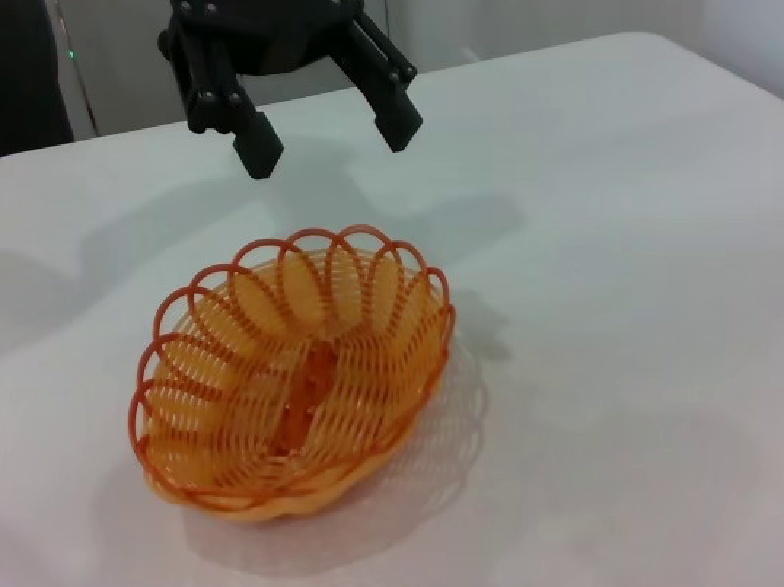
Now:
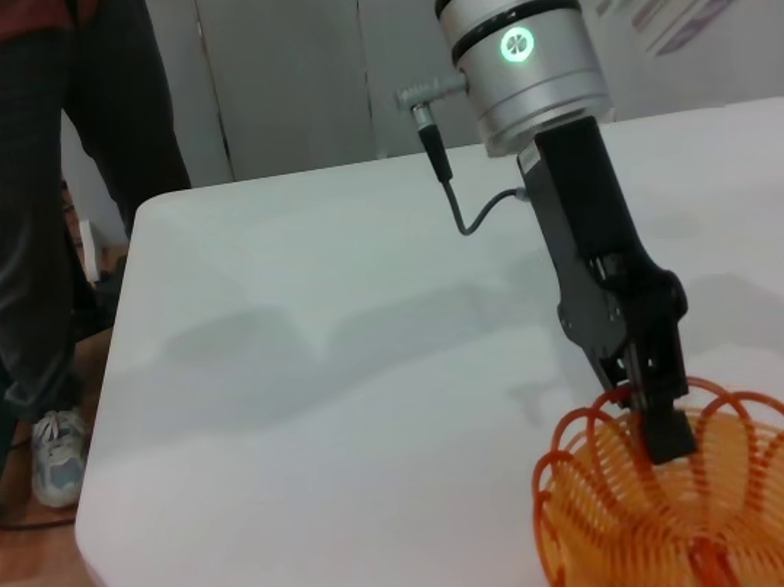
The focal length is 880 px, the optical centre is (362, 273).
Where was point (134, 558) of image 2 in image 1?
out of view
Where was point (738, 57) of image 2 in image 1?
out of view
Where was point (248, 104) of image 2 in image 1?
[113, 69]
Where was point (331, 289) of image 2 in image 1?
[187, 240]
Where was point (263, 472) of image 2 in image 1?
[114, 428]
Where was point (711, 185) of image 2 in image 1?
[562, 118]
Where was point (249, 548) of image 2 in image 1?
[100, 505]
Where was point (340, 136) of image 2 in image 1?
hidden
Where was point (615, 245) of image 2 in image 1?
moved
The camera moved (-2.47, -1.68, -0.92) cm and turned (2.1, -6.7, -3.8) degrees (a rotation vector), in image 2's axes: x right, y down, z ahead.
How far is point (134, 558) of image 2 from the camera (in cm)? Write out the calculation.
Same point in image 1: out of view, so can't triangulate
Depth by eye ≈ 41.6 cm
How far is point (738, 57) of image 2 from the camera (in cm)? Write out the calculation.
Same point in image 1: out of view, so can't triangulate
Depth by eye ≈ 108.1 cm
